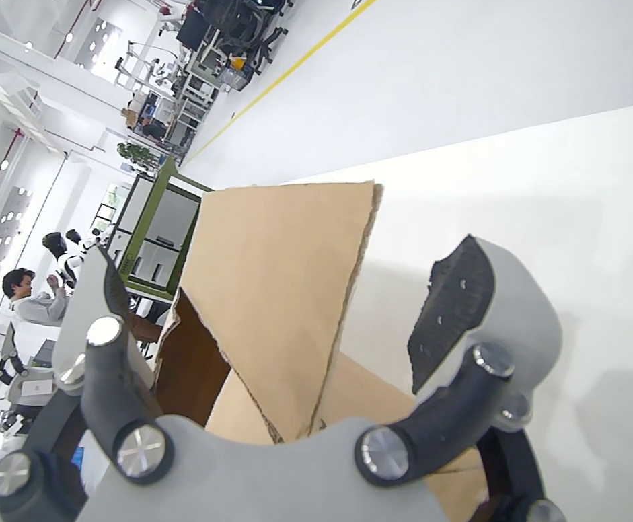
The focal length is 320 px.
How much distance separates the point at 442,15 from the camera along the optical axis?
4.484ft

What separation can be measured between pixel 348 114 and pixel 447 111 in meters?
0.741

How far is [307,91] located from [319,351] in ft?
8.845

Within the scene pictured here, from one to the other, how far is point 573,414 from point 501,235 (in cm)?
12.4

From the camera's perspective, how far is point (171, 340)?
1.280 ft

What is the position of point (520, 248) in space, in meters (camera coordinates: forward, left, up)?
(0.246, -0.146, 0.009)

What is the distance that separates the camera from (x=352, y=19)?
2182 mm

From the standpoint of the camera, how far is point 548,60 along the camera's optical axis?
920 mm

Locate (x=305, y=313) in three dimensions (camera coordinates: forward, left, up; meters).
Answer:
(0.147, 0.007, -0.024)

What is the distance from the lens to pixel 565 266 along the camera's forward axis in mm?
220

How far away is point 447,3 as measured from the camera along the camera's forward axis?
1369 mm

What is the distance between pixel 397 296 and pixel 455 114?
1.082 m

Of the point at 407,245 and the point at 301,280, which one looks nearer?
the point at 301,280

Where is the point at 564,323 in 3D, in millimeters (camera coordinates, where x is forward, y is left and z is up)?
(213, -152, -39)

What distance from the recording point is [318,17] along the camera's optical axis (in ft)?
9.391

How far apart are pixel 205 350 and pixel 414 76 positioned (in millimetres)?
1492

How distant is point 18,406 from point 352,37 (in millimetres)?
2497

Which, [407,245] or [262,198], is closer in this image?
[262,198]

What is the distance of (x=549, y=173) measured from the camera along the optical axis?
24.1 centimetres

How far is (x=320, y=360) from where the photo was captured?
132 mm

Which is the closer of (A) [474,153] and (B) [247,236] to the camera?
(B) [247,236]

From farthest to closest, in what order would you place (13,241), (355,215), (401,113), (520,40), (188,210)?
(13,241) → (188,210) → (401,113) → (520,40) → (355,215)

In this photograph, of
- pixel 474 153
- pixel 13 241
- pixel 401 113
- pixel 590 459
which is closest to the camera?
pixel 590 459
